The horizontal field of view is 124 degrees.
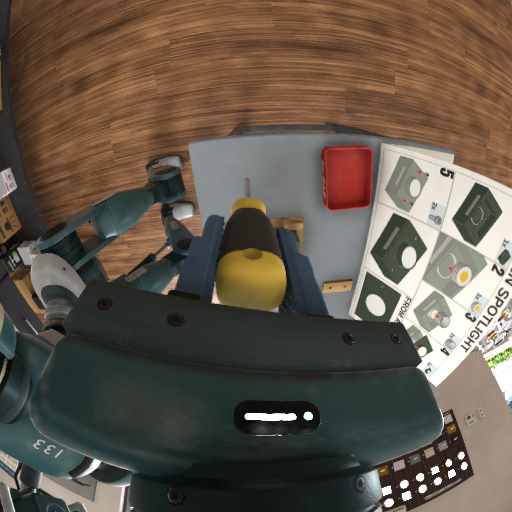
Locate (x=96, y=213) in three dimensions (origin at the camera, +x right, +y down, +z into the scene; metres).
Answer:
(-0.401, -0.107, 0.496)

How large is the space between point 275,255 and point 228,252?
0.069ft

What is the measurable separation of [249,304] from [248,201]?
0.296 ft

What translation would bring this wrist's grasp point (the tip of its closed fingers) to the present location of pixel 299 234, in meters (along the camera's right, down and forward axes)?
(0.083, -0.025, 0.267)

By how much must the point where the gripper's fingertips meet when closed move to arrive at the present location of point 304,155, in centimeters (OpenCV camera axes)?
(8.4, -15.0, 20.5)

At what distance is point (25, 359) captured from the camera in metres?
0.199

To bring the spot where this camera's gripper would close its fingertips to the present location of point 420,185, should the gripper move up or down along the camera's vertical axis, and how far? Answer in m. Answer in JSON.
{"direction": "up", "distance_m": 0.099}

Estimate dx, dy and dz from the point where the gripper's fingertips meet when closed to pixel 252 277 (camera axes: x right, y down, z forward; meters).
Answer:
(0.003, 0.022, -0.058)

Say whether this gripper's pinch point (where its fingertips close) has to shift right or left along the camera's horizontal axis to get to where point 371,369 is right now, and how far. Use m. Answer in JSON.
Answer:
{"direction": "right", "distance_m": 0.039}

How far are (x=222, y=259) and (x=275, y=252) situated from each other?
24mm

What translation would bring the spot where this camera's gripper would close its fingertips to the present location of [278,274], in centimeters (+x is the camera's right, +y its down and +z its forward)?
(1.4, 2.1, -5.4)

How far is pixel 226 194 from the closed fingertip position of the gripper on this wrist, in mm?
262

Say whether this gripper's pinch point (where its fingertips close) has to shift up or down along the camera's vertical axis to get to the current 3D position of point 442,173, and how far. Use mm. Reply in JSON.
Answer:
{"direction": "up", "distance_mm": 109}

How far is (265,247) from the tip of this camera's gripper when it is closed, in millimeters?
46

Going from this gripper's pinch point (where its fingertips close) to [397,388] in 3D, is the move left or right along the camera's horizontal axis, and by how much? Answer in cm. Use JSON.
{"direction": "right", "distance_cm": 4.5}

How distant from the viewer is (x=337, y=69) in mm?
836

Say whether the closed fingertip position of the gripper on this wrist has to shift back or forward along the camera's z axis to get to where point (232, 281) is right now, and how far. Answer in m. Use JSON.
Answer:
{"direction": "back", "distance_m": 0.057}

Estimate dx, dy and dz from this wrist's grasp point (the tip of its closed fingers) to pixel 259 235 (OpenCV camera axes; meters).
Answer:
(0.007, 0.003, -0.035)

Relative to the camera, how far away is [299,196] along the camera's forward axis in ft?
1.307

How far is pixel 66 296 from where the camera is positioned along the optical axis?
42.1 centimetres
